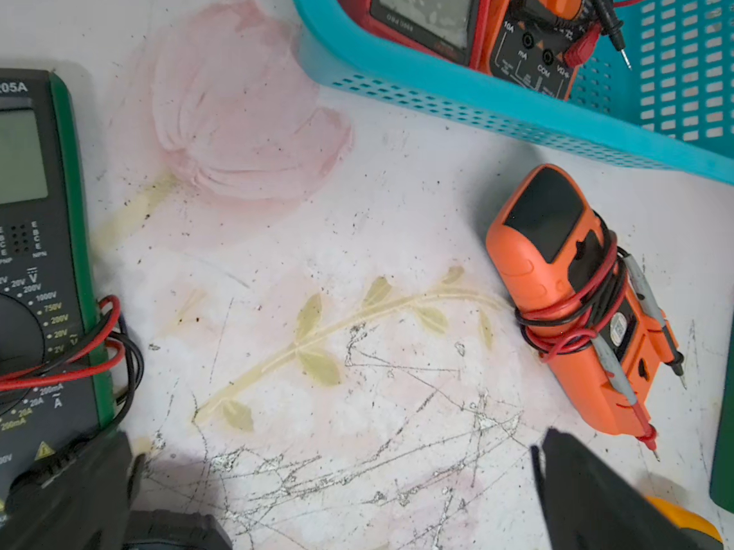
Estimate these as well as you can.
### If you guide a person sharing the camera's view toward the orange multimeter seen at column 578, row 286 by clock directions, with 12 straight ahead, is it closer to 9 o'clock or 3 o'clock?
3 o'clock

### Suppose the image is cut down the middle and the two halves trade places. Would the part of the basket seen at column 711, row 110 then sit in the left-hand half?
yes

